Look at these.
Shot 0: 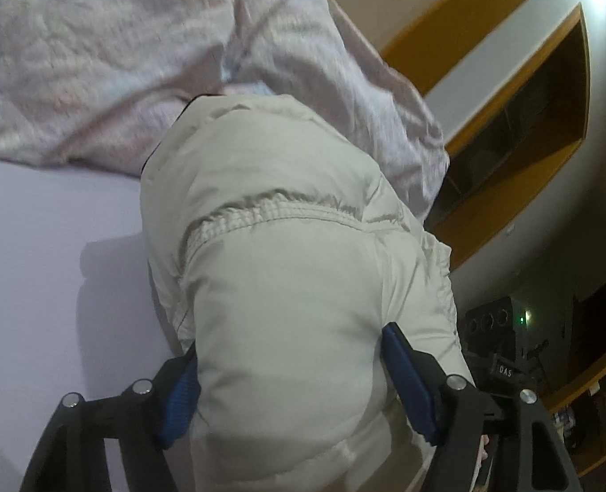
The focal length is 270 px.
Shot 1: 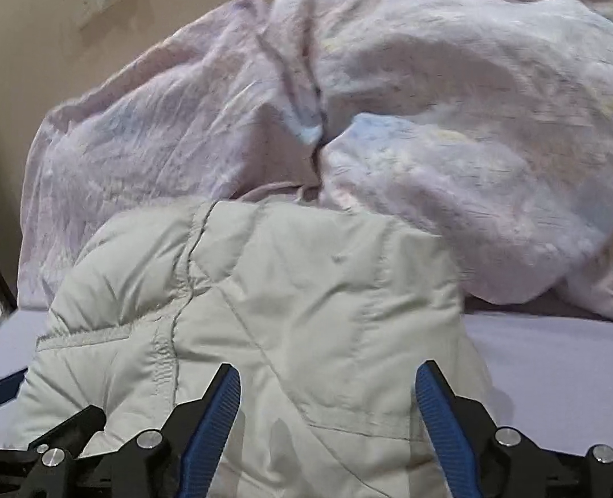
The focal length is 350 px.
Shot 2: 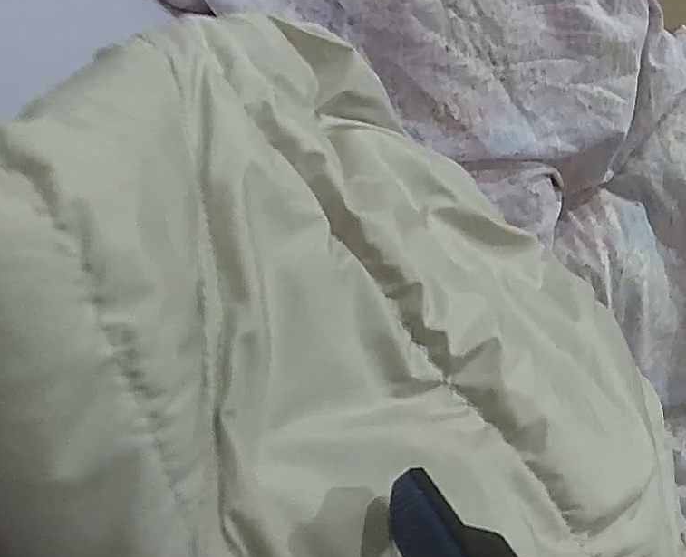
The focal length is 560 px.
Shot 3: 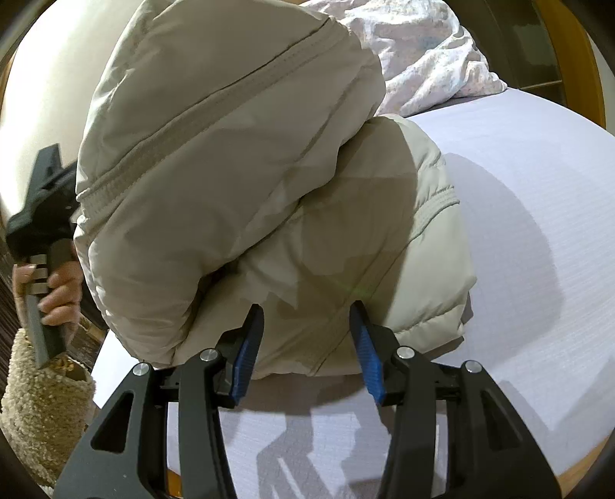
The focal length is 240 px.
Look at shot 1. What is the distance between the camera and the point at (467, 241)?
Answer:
about 24.7 cm
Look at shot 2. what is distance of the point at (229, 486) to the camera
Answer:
about 10.2 cm
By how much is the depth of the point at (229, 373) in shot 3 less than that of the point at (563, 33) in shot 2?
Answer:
36.7 cm
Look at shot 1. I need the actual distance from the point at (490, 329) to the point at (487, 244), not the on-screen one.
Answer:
about 7.4 cm
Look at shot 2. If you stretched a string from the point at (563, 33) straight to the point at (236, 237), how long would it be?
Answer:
about 43.6 cm
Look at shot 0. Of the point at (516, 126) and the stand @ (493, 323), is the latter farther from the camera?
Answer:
no
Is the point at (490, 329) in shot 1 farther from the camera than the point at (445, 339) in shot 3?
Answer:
yes
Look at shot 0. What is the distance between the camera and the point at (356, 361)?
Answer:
about 9.2 cm
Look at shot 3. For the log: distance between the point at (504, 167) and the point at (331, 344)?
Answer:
about 22.1 cm
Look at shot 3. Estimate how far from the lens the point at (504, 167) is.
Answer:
about 15.8 cm
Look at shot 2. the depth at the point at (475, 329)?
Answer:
about 16.2 cm
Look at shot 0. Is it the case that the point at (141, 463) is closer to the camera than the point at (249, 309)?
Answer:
yes
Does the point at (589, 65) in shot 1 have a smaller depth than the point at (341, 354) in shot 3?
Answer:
no
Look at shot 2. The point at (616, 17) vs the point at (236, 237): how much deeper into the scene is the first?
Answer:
about 31.9 cm
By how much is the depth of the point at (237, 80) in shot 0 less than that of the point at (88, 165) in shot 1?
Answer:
5.6 cm
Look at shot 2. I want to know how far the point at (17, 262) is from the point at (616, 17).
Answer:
about 55.0 cm
